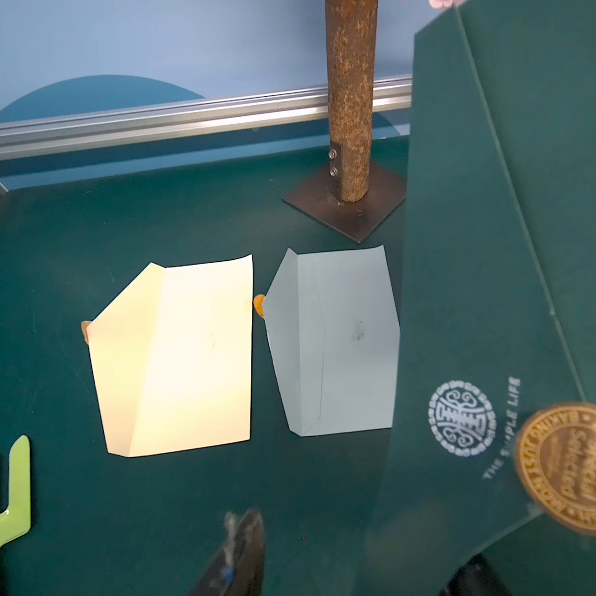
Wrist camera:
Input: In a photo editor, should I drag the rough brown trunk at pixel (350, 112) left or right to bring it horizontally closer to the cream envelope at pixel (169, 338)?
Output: Left
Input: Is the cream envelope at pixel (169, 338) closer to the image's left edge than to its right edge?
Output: Yes
